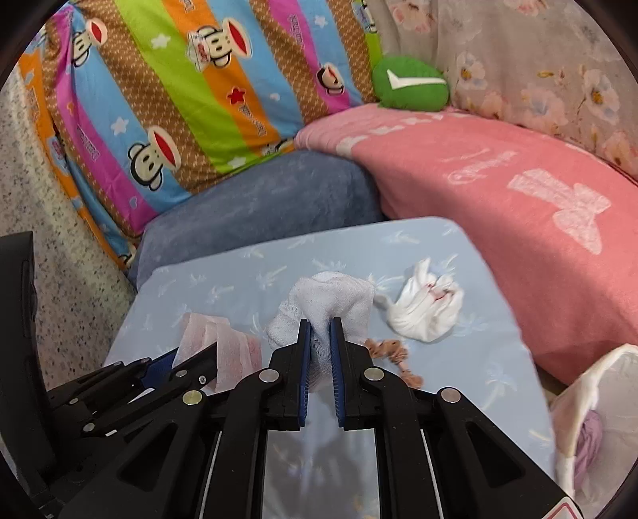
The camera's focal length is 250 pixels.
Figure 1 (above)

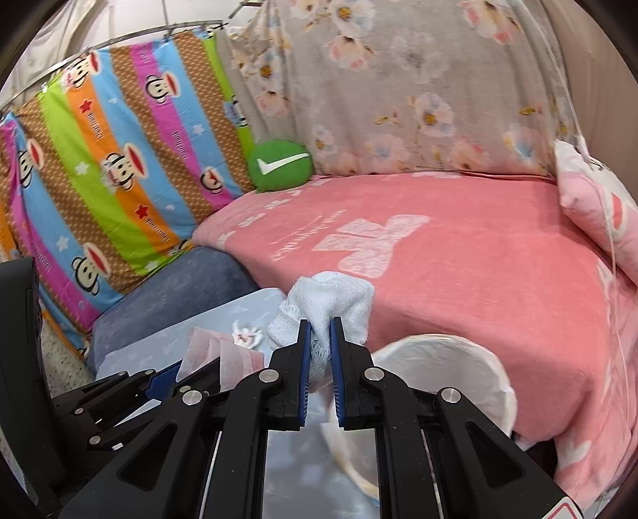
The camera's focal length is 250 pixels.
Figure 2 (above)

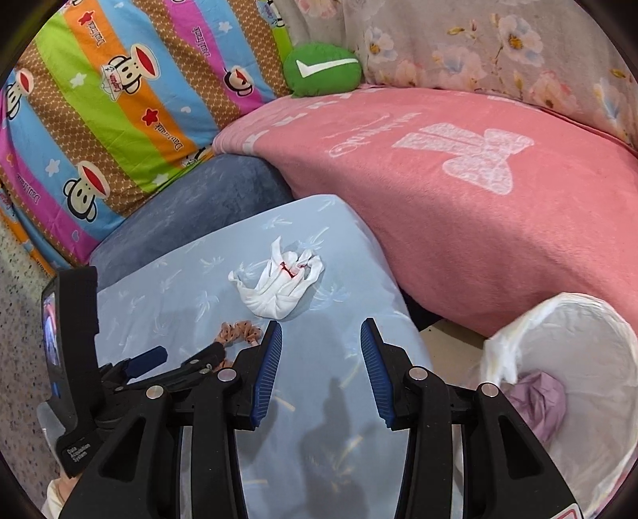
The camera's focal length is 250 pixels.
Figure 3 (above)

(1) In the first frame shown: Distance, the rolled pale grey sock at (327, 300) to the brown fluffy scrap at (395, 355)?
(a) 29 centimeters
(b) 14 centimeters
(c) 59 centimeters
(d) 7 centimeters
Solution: (b)
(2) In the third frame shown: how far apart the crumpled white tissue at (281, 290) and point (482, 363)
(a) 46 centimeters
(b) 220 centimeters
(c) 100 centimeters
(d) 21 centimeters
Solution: (d)
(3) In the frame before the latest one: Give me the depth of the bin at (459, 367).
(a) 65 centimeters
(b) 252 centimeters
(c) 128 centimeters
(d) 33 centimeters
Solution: (d)
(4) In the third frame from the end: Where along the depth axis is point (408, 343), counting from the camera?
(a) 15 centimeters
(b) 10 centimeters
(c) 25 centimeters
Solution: (c)
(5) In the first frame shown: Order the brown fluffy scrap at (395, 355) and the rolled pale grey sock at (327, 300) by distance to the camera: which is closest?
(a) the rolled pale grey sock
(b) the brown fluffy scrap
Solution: (a)
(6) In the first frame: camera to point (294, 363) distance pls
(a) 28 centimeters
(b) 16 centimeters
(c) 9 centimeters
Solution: (c)
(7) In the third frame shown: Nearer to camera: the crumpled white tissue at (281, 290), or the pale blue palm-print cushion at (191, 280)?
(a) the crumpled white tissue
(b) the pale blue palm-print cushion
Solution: (a)
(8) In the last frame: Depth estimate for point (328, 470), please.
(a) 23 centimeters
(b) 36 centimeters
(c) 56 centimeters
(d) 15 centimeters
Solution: (d)
